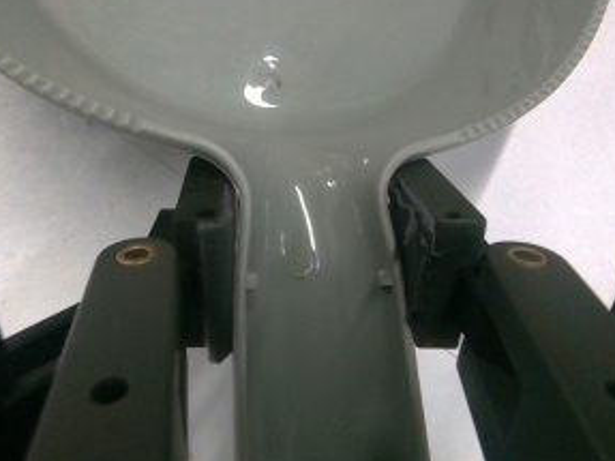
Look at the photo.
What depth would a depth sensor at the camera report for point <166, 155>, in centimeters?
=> 11.6 cm
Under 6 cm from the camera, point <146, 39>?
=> no
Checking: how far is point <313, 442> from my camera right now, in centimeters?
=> 7.6 cm
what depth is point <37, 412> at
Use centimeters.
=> 6.4 cm
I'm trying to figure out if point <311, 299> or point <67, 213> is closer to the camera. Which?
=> point <311, 299>
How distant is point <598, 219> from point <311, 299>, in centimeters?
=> 11.0 cm
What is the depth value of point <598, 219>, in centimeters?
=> 14.9 cm
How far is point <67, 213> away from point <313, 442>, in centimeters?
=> 7.9 cm
